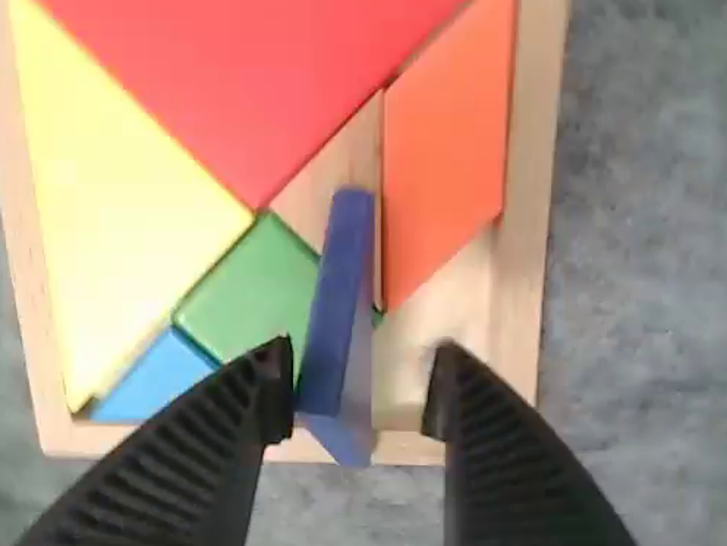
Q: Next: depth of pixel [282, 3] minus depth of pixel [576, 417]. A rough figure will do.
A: about -0.04 meters
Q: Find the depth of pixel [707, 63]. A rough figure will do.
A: about 0.14 meters
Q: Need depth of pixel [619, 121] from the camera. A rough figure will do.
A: about 0.15 meters
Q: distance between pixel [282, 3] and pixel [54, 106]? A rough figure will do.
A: about 0.05 meters
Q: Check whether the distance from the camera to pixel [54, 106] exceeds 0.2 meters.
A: no
